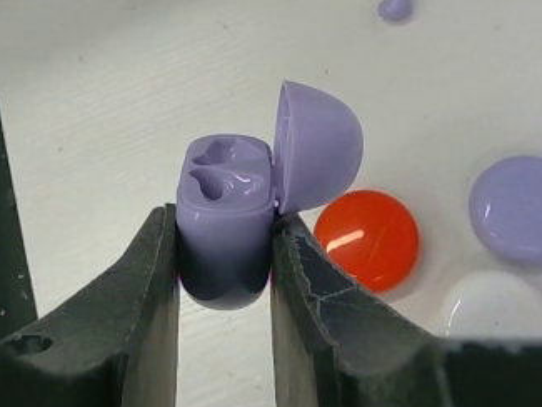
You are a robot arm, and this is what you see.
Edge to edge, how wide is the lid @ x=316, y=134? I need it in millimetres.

18

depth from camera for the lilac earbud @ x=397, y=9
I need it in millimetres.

350

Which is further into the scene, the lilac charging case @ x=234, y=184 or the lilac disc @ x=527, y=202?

lilac disc

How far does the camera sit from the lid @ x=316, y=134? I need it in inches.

5.1

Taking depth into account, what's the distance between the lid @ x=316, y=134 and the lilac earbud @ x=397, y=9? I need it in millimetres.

244

